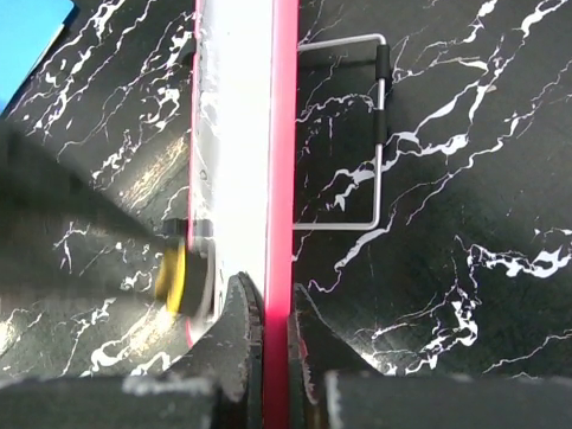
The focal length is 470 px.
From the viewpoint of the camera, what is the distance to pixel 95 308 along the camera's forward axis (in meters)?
0.417

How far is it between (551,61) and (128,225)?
31.6cm

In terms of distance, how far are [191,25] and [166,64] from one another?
4.4cm

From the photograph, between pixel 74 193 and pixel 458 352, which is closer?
pixel 74 193

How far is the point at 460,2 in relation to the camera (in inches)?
14.50

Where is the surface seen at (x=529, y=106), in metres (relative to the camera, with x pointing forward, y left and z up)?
(0.338, -0.177, 0.079)

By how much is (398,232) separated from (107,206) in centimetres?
21.8

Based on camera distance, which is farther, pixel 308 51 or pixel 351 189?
pixel 308 51

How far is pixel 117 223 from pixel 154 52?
0.292m

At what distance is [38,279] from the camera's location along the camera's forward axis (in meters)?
0.184

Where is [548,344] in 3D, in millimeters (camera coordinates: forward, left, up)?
(305, -175, -87)

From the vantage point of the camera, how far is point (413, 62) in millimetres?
370

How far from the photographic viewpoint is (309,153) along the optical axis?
1.251 feet

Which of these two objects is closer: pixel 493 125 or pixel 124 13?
pixel 493 125

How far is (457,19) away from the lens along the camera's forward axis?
14.42 inches

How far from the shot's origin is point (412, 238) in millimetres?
345

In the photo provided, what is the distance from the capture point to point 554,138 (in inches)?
12.95

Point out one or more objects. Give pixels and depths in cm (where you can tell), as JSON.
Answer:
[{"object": "wire stand", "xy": [355, 138]}, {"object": "eraser", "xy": [177, 277], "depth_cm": 22.2}]
